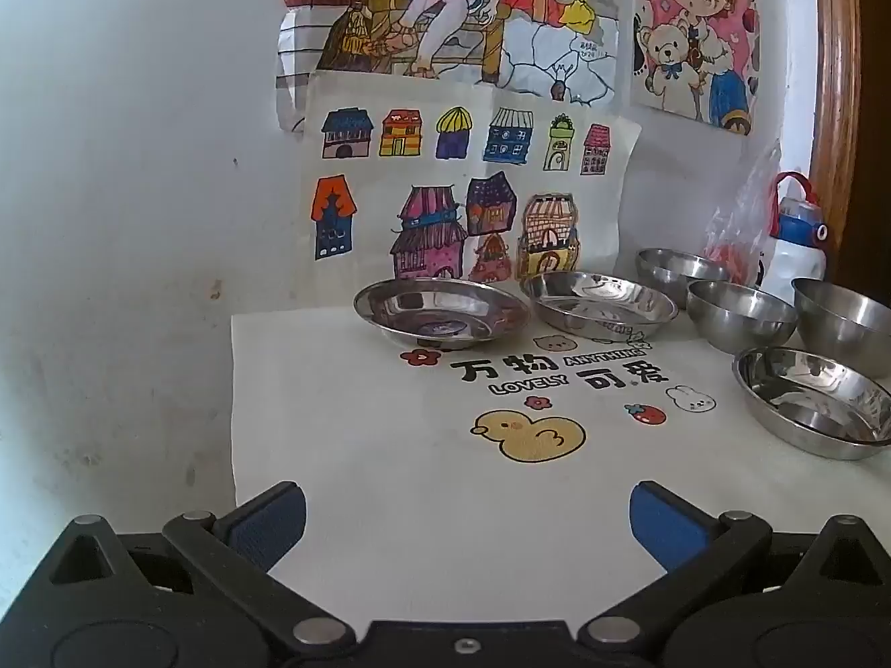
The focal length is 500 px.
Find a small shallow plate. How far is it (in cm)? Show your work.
Location: (440, 311)
Edges: (354, 299), (523, 326)
Size in pixels = sqrt((523 - 354)^2 + (326 - 299)^2) = 171 px
True size ≈ 15.7 cm
Depth = focal length * true size / size in pixels = 500 * 15.7 / 171 = 45.9 cm
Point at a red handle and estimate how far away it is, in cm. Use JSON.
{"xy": [774, 191], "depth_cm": 56.8}
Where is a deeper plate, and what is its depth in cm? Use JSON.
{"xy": [598, 304], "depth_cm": 53.2}
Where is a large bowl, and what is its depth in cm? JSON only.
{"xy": [855, 325], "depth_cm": 38.5}
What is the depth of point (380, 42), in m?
0.406
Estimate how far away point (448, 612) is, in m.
0.195
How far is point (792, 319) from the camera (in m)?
0.436
